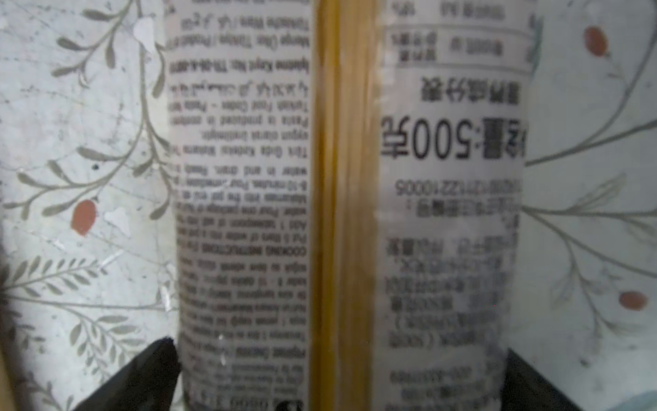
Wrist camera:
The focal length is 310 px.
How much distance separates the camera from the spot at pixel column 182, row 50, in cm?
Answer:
6.5 cm.
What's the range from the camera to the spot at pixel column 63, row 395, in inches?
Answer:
4.2 in.
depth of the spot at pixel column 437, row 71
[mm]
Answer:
61 mm.
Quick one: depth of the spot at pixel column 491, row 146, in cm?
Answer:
6.4 cm.
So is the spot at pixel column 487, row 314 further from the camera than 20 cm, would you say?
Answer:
No.
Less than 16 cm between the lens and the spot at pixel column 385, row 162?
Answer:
Yes.
